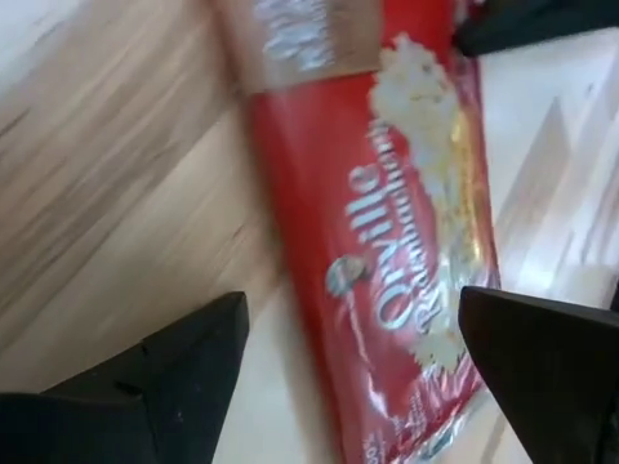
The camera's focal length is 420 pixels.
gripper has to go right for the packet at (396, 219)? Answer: Yep
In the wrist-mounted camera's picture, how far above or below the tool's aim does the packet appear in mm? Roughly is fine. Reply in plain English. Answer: In end-effector coordinates, the vertical delta from the gripper's pointing axis to the packet is 17 millimetres up.
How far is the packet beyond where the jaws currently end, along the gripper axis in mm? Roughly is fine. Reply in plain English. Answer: Looking down the gripper's axis, the fingertips are behind the packet by 23 millimetres.
